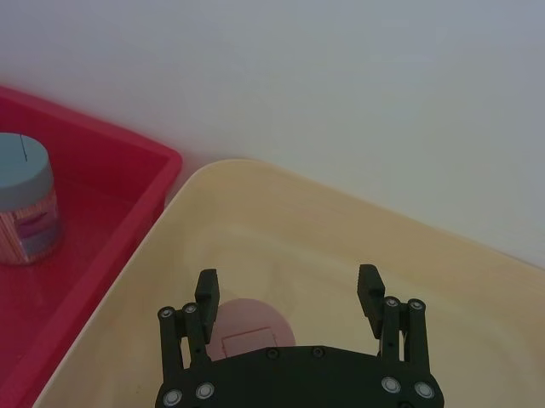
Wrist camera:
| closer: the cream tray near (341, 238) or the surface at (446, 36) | The surface at (446, 36) |
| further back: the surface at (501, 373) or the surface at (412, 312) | The surface at (501, 373) |
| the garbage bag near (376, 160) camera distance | Not in the image |
